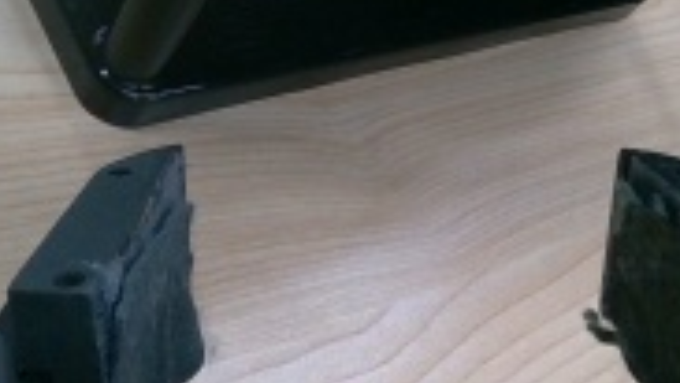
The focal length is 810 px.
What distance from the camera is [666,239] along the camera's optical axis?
0.093 m

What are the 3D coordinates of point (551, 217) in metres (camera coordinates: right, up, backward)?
(0.070, -0.009, -0.270)

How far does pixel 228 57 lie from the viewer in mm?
215

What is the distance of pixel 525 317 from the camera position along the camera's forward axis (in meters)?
0.242

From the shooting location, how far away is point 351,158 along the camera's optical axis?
0.235 meters

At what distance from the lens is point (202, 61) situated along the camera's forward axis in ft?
0.687

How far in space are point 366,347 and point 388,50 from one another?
0.315 feet

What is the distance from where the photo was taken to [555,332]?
246mm

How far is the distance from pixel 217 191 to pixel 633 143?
18.6 centimetres

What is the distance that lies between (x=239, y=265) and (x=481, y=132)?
11.0 centimetres

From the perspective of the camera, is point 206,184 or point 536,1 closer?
point 206,184

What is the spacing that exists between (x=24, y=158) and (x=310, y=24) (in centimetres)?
9.4

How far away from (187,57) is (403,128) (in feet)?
0.250

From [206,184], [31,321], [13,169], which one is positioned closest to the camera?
[31,321]

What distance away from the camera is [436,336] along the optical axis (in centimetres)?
22.1

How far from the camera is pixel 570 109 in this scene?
0.307 metres

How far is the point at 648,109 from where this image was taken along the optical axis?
1.105 ft

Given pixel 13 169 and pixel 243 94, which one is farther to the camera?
pixel 243 94

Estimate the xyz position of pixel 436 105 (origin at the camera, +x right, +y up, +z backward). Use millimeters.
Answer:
(32, 28, -267)

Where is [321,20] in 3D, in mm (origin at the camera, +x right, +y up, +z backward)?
(-6, 51, -241)

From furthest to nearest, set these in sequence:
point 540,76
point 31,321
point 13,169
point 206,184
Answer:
point 540,76, point 206,184, point 13,169, point 31,321

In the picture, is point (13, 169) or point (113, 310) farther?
point (13, 169)
